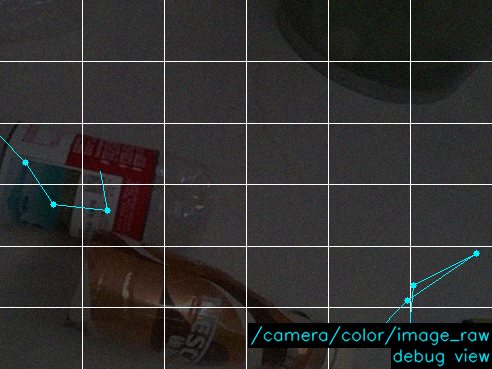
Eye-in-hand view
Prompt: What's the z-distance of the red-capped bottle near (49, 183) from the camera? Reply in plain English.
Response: Close to 30.3 cm.

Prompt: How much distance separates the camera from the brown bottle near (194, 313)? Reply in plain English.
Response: Somewhere near 26.5 cm.

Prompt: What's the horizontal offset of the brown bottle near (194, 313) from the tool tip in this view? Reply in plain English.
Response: Maybe 0.4 cm to the right.

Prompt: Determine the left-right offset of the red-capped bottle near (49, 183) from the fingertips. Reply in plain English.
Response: It's 7.9 cm to the left.

